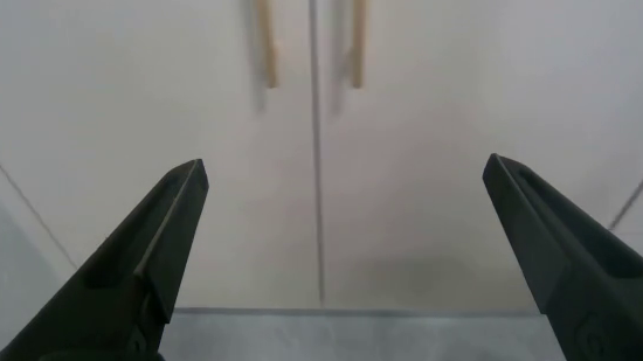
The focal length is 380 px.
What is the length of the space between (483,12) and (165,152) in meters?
0.367

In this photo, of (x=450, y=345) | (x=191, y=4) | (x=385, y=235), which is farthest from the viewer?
(x=450, y=345)

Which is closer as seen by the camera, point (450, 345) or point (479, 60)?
point (479, 60)

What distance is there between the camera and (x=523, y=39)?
35.7cm

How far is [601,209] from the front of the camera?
1.676 feet

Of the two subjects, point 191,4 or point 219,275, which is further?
point 219,275

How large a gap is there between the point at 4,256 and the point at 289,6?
55.7 cm

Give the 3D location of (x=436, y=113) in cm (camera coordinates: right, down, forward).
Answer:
(12.2, -7.1, 41.3)

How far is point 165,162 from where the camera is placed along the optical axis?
46.6 centimetres

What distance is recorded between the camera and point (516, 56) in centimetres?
36.9

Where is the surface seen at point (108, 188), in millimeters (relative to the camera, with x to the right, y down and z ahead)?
(-282, 11, 500)

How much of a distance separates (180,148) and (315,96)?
0.175 m

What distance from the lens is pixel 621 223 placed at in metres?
0.529

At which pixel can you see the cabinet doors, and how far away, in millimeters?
[437, 206], 511 millimeters

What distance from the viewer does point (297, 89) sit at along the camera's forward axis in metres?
0.395

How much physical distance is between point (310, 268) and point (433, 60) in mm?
379

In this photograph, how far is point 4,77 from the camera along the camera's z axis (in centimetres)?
39.1

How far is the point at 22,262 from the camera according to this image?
0.590 m
